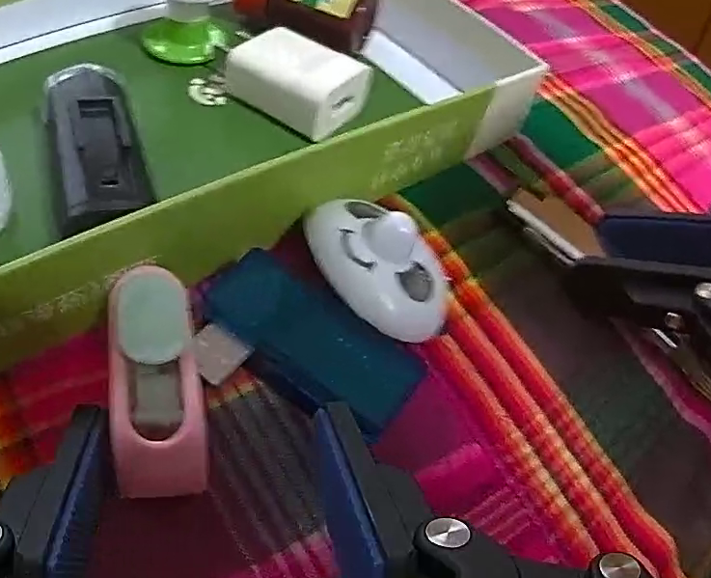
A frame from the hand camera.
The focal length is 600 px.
Looking at this photo, what's the depth of the point at [434, 274]?
Answer: approx. 0.156 m
What's the distance to the point at [511, 299] from the camera position?
Answer: approx. 0.179 m
Say the depth of the point at [487, 62].
Answer: approx. 0.225 m
Range to the point at [414, 426]?
Answer: approx. 0.145 m
Nearer to camera: the point at [388, 77], or the point at [490, 437]?
Answer: the point at [490, 437]
Tell me how far it is between the point at [388, 77] and the point at [511, 299].
Answer: approx. 0.112 m
Depth reading at the point at [646, 162]?
Answer: approx. 0.252 m
